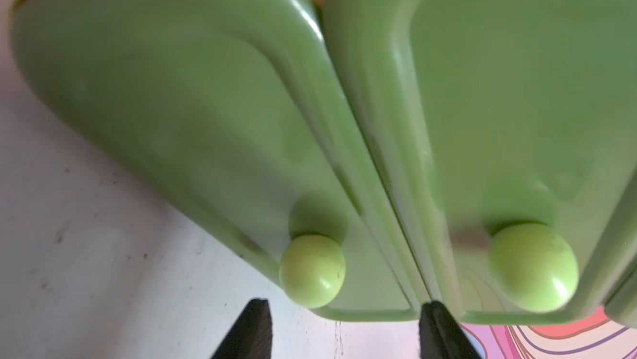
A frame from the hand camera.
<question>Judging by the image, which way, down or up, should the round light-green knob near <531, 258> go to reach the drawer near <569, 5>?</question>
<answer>up</answer>
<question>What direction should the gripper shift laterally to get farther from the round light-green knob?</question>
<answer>left</answer>
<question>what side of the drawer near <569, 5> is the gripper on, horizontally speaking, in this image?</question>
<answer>left</answer>
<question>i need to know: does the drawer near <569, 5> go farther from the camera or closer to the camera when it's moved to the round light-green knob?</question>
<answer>farther</answer>
